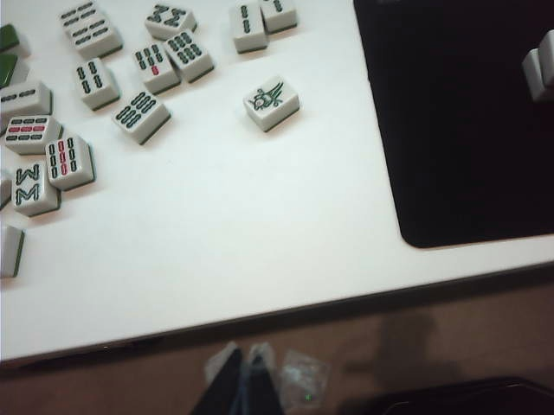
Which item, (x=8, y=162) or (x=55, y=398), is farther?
(x=55, y=398)

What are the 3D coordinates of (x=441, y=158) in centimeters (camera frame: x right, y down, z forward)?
(13.6, -4.3, 34.1)

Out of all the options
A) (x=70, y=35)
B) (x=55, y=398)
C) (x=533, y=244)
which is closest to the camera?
(x=533, y=244)

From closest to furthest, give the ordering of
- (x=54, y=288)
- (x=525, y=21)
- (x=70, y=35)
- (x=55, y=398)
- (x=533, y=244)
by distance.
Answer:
1. (x=533, y=244)
2. (x=54, y=288)
3. (x=525, y=21)
4. (x=70, y=35)
5. (x=55, y=398)

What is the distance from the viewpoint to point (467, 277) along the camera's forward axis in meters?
0.31

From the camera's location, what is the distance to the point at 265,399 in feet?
0.26

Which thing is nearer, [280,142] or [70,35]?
[280,142]

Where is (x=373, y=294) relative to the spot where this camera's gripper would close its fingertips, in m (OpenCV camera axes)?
(0.080, 0.030, 0.218)

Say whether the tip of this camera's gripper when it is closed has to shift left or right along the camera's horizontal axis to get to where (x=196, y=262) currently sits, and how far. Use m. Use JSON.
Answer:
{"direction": "left", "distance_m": 0.066}

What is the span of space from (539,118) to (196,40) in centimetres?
32.8

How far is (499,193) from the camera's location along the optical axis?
1.064ft

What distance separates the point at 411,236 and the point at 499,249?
67 mm

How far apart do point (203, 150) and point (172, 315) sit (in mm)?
154

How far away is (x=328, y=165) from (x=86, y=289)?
0.775 ft

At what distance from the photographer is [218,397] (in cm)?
7.9

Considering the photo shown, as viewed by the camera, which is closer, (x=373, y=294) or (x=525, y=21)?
(x=373, y=294)

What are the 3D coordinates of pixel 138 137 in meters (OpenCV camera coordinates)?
(-0.140, -0.068, 0.377)

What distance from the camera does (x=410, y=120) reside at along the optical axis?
14.09 inches

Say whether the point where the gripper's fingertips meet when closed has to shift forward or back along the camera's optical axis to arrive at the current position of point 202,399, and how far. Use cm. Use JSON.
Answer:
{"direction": "back", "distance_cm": 1.7}

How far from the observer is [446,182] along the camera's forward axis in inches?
13.11

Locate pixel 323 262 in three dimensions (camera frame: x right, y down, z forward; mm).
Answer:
(32, 45, 323)

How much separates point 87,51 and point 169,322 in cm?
30.2

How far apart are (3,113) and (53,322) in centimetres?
22.1

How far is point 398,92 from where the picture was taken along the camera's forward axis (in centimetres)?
37.0

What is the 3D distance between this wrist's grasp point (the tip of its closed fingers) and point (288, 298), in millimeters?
224

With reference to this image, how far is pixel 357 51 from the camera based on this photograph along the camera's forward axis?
39.6 centimetres

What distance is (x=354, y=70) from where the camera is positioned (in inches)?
15.28
